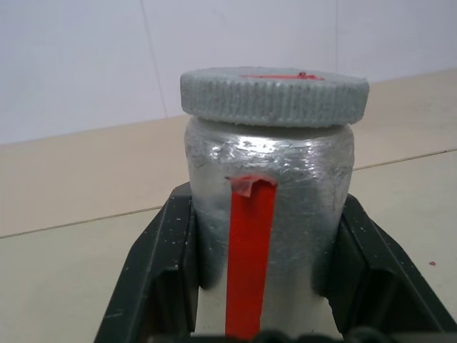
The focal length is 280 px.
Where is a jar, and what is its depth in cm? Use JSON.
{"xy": [271, 208], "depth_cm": 5.9}
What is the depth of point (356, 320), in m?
0.064
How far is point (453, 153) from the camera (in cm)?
26.2
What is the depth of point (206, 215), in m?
0.068
